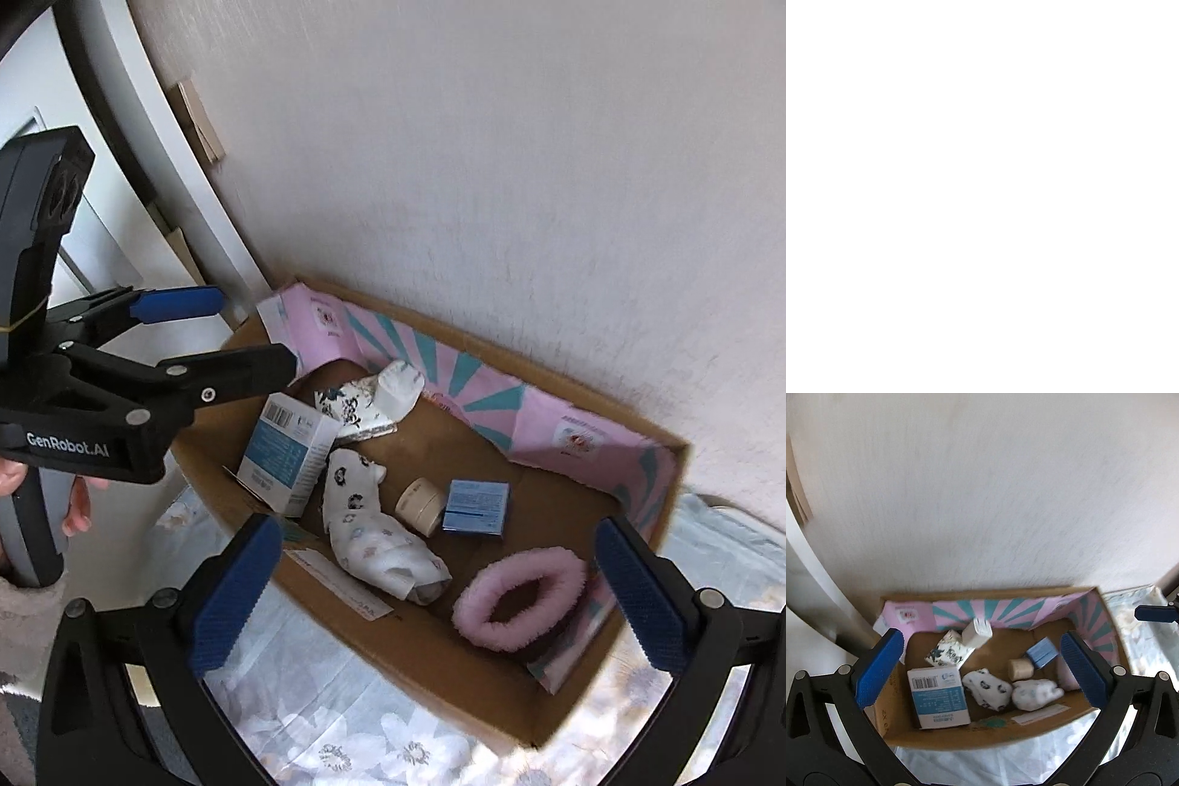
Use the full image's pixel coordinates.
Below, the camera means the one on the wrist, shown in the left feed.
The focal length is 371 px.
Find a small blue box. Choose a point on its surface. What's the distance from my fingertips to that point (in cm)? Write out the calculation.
Where the fingertips would meet: at (440, 515), depth: about 12.9 cm
Small blue box: at (475, 507), depth: about 21.6 cm
Forward = object depth - fingertip depth = 21.6 - 12.9 = 8.7 cm
Right of the fingertips: about 2.2 cm
Down from the fingertips: about 2.0 cm
Straight-line distance = sqrt(forward^2 + right^2 + down^2) = sqrt(8.7^2 + 2.2^2 + 2.0^2) = 9.2 cm
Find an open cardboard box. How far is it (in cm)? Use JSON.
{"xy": [548, 710], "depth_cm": 11.5}
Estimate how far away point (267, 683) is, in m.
0.202
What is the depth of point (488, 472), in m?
0.261
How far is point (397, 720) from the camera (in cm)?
18.3
